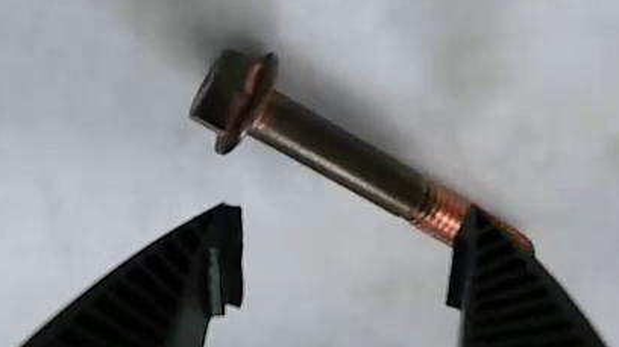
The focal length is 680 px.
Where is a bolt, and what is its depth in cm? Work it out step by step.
Location: (322, 147)
Opposite edges: (200, 85), (427, 176)
Apparent size = √((427 - 200)² + (176 - 85)²) = 245 px
Actual size ≈ 5.0 cm
Distance from the camera = focal length · actual size / apparent size = 680 · 5.0 / 245 = 13.9 cm
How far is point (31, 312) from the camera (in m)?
0.181
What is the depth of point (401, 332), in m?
0.167
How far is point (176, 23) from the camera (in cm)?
13.8
